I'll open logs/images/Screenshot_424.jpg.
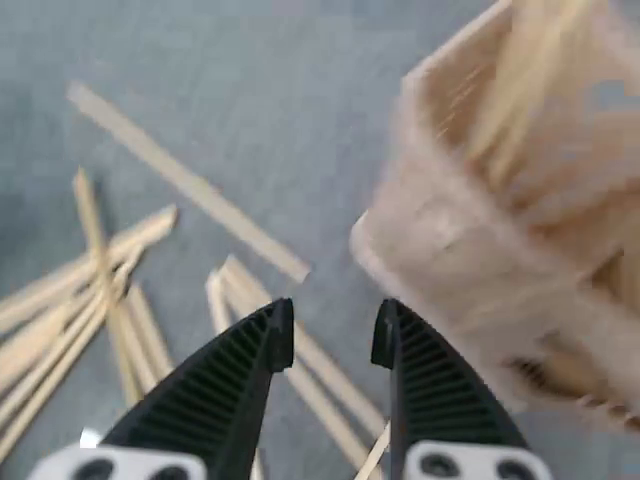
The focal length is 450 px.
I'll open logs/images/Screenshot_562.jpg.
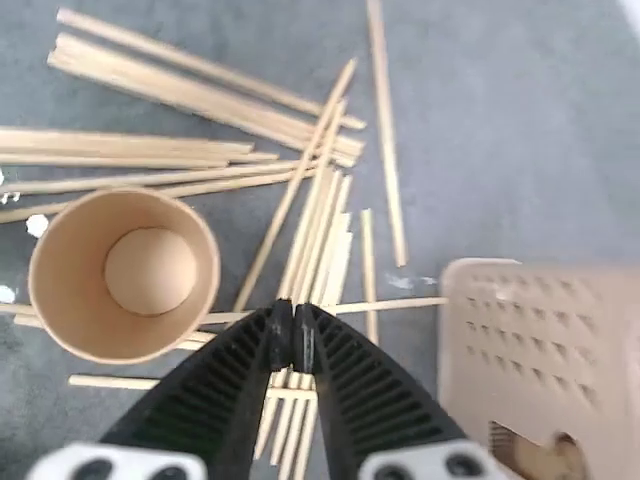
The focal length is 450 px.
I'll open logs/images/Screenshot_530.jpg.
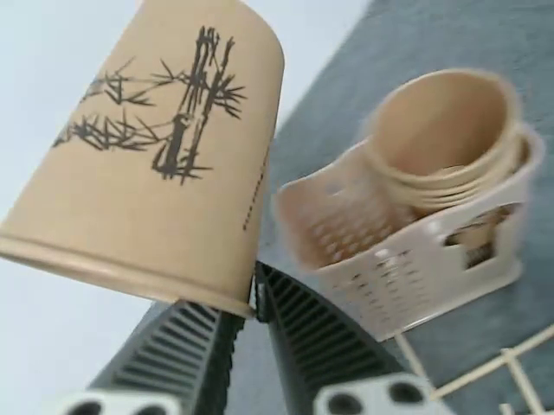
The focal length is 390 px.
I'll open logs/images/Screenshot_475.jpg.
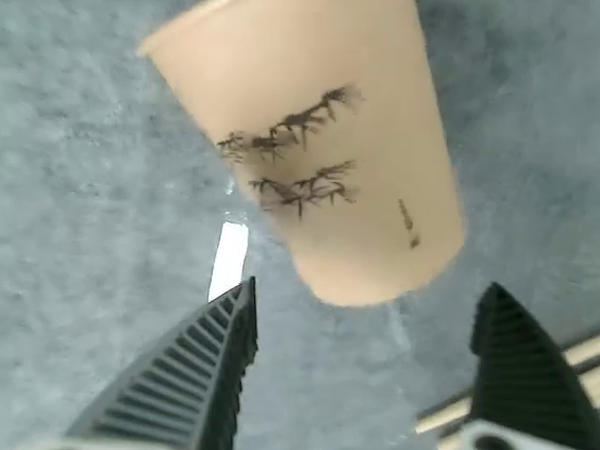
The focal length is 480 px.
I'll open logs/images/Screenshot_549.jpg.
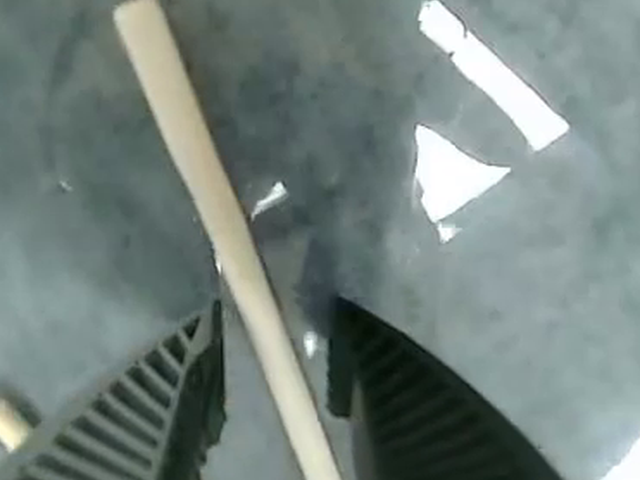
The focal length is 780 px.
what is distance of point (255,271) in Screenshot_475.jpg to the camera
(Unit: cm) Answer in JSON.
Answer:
{"value_cm": 18.9}
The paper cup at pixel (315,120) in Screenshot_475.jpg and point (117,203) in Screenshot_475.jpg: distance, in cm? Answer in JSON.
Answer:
{"value_cm": 10.3}
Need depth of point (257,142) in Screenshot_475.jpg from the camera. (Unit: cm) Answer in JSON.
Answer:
{"value_cm": 11.4}
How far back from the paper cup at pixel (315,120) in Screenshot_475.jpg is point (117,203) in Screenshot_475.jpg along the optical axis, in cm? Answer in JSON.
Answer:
{"value_cm": 7.1}
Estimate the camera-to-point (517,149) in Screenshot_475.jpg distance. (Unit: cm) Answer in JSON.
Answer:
{"value_cm": 17.5}
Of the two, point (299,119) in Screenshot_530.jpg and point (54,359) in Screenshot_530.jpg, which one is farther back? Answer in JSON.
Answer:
{"value": "point (299,119) in Screenshot_530.jpg"}
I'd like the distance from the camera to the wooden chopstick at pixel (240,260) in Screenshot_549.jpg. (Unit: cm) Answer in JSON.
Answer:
{"value_cm": 11.7}
